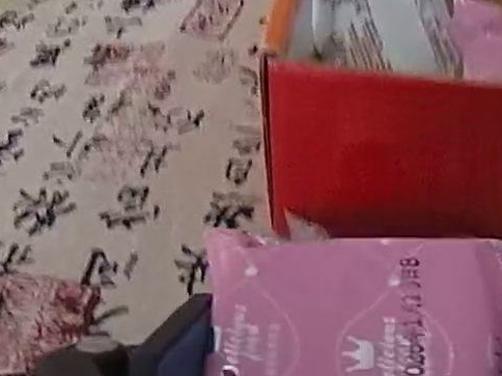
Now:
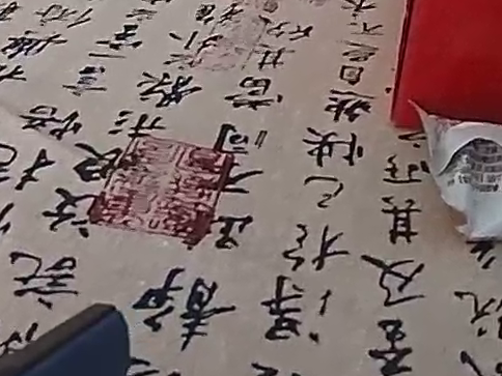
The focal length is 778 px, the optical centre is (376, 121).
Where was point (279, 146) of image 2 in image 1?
[149, 274]
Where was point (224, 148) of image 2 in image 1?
[91, 281]
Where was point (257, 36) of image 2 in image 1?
[143, 132]
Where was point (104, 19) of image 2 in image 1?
out of view
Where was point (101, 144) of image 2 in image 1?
out of view
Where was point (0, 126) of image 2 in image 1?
out of view
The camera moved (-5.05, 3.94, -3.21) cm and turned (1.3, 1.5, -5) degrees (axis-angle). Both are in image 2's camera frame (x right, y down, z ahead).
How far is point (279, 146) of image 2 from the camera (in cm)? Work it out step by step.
In image 1: (149, 274)
Lens distortion: too large to triangulate
Depth: about 27.1 cm
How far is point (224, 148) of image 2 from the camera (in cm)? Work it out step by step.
In image 1: (91, 281)
Lens distortion: too large to triangulate
Depth: about 26.5 cm
